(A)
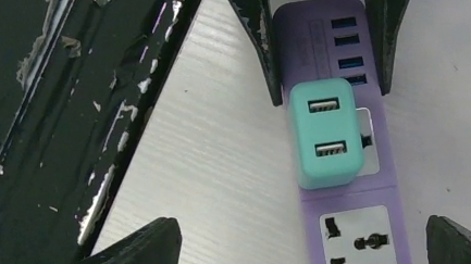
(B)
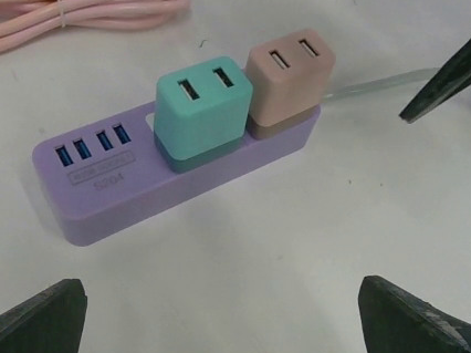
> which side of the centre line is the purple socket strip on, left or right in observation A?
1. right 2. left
1.
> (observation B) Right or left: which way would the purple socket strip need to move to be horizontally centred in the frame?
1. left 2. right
2.
